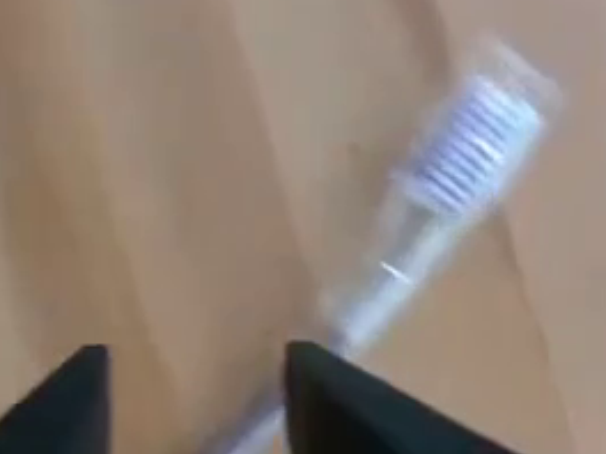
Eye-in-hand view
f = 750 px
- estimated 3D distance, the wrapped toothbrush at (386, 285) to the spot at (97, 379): 4.3 inches
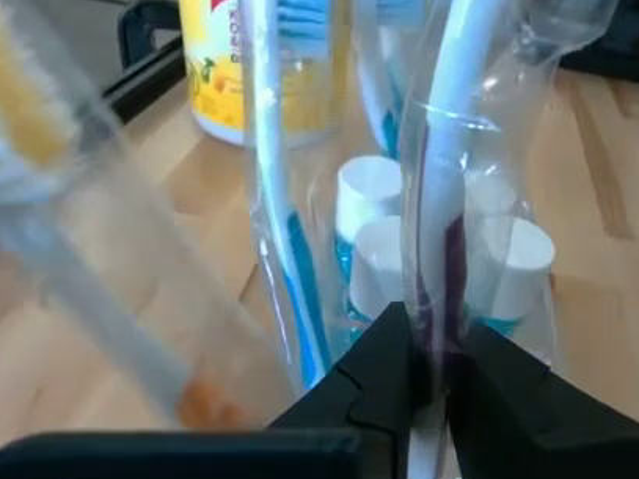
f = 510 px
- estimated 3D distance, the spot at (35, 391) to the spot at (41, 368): 0.4 inches
